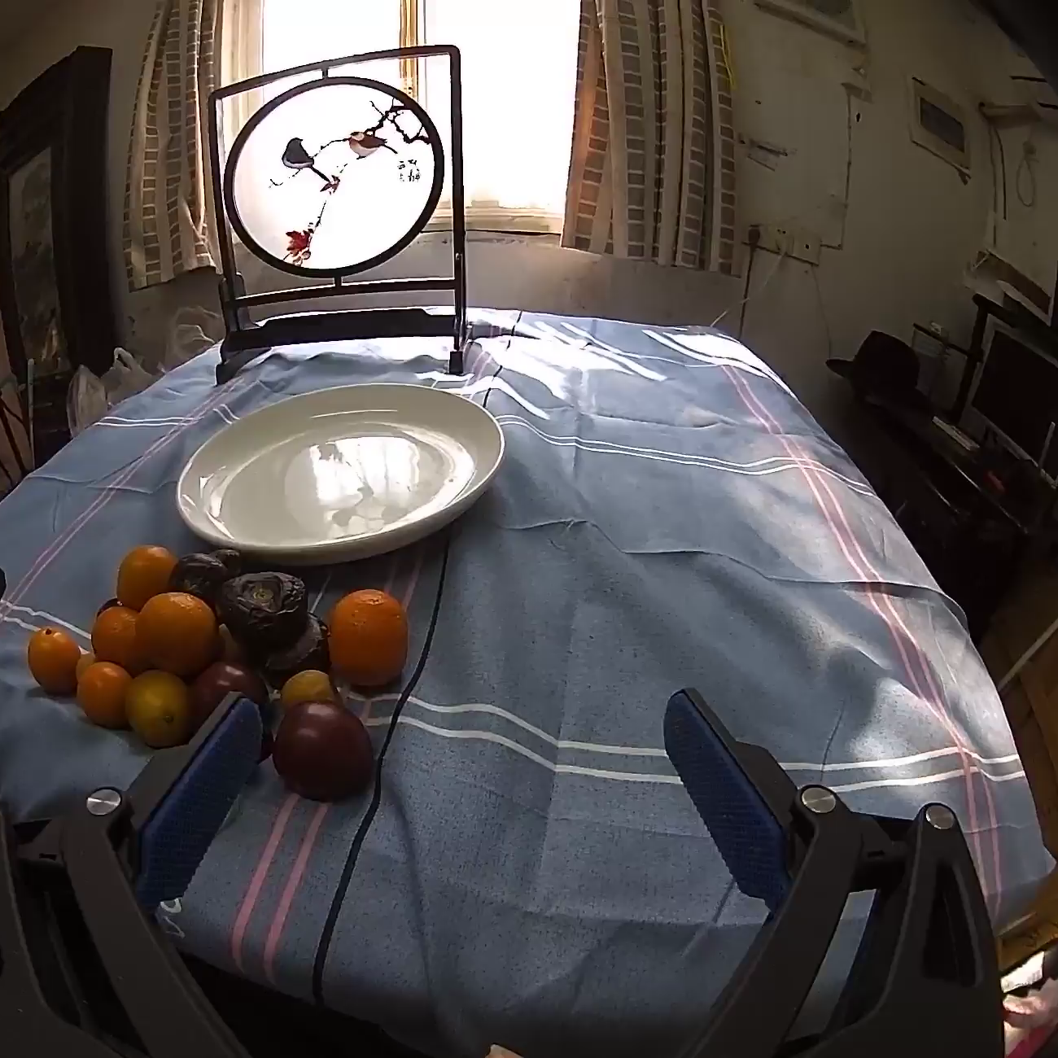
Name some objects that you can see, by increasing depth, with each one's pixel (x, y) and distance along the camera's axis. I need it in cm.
1. orange fruit: [157, 704]; 19.0 cm
2. orange fruit: [102, 688]; 19.6 cm
3. orange fruit: [177, 633]; 20.4 cm
4. orange fruit: [53, 656]; 21.0 cm
5. yellow fruit: [308, 685]; 21.4 cm
6. orange fruit: [114, 634]; 21.8 cm
7. orange fruit: [369, 628]; 22.1 cm
8. orange fruit: [145, 572]; 23.8 cm
9. white oval plate: [350, 473]; 39.2 cm
10. round framed bird decoration: [331, 177]; 50.7 cm
11. white plastic bag: [90, 397]; 108.0 cm
12. white plastic bag: [192, 330]; 115.5 cm

